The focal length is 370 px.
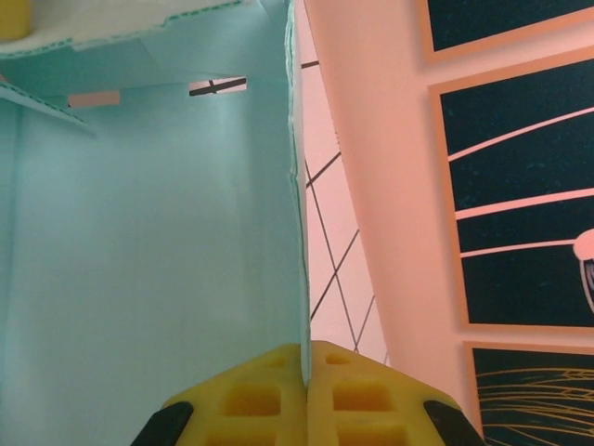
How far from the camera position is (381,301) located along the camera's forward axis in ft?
1.696

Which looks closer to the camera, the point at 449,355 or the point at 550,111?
the point at 550,111

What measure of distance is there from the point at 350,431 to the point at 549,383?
0.580m

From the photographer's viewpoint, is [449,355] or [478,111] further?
[449,355]

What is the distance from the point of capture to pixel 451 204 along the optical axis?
0.438 m

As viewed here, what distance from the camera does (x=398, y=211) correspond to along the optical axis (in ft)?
1.525

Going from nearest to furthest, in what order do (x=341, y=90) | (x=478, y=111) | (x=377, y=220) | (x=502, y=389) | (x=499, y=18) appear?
(x=499, y=18)
(x=478, y=111)
(x=341, y=90)
(x=377, y=220)
(x=502, y=389)

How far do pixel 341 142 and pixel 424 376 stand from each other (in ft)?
1.270

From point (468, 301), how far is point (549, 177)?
0.186 metres

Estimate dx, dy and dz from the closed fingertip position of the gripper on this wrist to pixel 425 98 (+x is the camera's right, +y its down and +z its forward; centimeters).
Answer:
(13.9, -17.5, 30.5)

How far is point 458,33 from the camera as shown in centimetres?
36.2

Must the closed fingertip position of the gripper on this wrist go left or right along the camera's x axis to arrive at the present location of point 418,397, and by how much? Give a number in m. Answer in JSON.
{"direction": "right", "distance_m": 0.019}

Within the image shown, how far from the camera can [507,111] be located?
14.78 inches

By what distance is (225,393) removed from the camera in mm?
68

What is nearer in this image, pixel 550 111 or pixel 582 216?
pixel 550 111

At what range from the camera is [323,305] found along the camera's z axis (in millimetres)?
346

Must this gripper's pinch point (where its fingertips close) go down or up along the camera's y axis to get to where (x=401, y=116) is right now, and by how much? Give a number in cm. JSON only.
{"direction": "up", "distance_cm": 15.9}

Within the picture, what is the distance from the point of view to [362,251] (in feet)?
1.531

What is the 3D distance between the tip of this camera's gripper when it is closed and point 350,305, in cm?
32.9

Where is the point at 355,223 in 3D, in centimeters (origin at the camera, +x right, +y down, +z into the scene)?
(7.1, -0.4, 45.0)

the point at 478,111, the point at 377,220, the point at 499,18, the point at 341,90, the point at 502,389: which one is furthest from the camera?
the point at 502,389

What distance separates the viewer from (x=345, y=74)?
415 mm

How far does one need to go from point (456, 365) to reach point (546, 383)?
0.374 ft

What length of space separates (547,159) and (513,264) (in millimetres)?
131

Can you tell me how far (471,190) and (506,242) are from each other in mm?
79

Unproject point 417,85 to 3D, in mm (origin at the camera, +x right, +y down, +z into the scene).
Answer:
(131, -153, 395)

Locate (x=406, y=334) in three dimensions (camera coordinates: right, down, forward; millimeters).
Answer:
(162, 159, 543)
